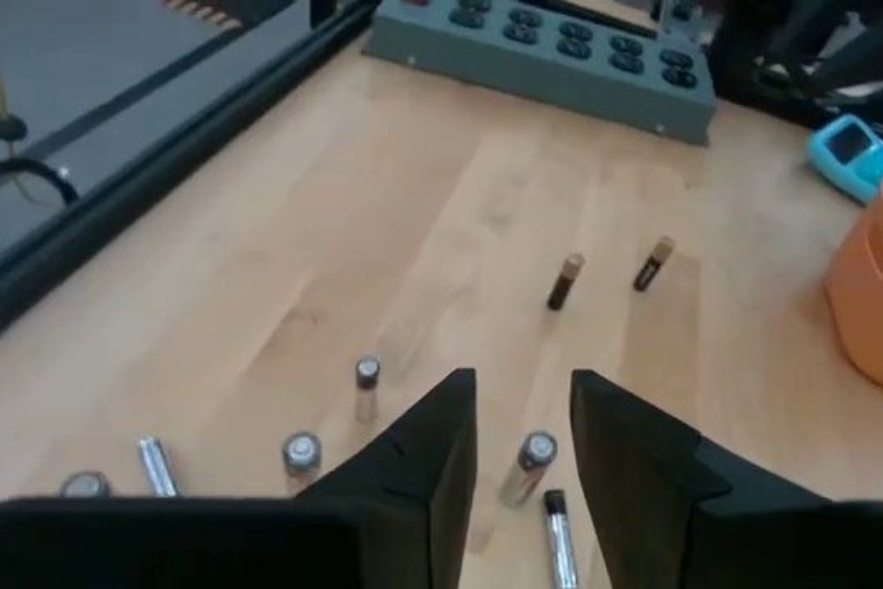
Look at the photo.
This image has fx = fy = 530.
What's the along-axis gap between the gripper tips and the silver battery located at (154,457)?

89 mm

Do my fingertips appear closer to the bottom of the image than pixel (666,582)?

no

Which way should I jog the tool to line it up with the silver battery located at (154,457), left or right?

left

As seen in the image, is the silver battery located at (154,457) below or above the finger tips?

below

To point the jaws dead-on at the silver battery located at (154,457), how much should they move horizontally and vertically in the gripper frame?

left by 150 mm and down by 83 mm

